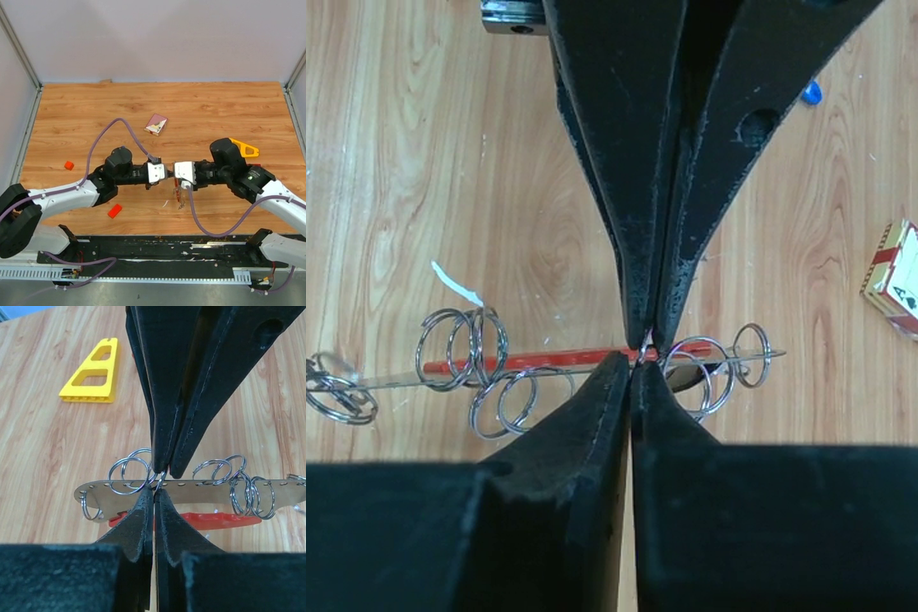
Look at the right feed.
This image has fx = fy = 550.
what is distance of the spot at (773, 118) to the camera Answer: Approximately 10.1 cm.
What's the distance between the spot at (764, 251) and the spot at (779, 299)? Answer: Looks like 3.4 cm.
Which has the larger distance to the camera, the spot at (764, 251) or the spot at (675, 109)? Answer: The spot at (764, 251) is deeper.
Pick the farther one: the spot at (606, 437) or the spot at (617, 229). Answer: The spot at (617, 229) is the more distant one.
